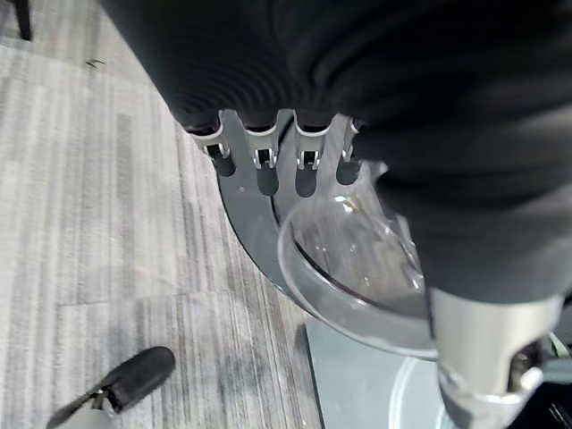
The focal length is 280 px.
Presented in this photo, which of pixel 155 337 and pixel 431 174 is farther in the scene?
pixel 155 337

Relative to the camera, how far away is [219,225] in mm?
686

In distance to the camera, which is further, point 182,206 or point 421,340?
point 182,206

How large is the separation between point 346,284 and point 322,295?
0.103ft

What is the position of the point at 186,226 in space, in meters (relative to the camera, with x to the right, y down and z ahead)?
(-0.240, -0.009, 0.640)

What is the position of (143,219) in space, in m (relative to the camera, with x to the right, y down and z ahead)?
(-0.316, -0.023, 0.601)

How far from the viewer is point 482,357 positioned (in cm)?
8.9

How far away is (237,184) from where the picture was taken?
0.333 m

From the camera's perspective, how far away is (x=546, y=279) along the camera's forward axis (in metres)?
0.064

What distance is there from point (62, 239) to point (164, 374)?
12.21 inches

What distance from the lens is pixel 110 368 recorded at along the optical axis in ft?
1.572

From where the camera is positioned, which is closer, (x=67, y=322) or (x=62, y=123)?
(x=67, y=322)

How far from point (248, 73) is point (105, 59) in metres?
0.892

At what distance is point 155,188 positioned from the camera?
2.105ft

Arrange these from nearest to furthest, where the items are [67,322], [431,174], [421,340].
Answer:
1. [431,174]
2. [421,340]
3. [67,322]

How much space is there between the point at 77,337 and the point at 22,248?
0.601ft

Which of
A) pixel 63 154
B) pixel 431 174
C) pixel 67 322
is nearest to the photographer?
pixel 431 174

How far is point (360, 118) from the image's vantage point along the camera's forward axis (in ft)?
0.219

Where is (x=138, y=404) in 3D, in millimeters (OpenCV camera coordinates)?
(-258, 295, 477)

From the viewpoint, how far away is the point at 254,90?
72mm

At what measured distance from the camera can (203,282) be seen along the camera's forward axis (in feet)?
1.998

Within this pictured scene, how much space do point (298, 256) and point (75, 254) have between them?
1.484ft

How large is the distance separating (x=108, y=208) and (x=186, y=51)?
62.7 cm
